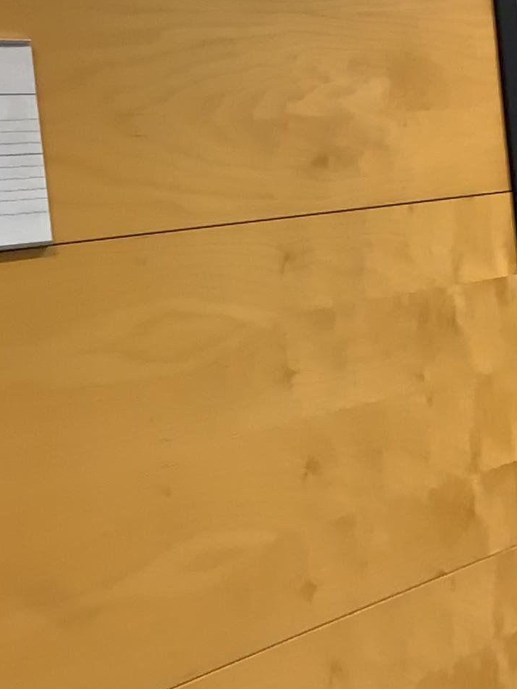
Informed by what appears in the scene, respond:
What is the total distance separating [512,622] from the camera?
5.65ft

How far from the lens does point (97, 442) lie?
124cm

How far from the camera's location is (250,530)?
4.55ft

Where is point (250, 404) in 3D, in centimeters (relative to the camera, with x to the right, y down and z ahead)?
(-1, 7, 139)

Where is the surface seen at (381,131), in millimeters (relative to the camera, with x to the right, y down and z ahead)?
(162, -280, 1525)

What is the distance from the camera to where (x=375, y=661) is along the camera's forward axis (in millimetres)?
1530

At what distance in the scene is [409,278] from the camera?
1.57m

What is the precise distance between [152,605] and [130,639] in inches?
1.7

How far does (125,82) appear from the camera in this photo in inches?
49.4

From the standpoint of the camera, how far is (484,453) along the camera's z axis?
66.2 inches

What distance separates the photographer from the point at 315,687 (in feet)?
4.79

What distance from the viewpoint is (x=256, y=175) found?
138 cm

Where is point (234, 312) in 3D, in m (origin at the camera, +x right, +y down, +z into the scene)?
(-0.03, -0.04, 1.37)
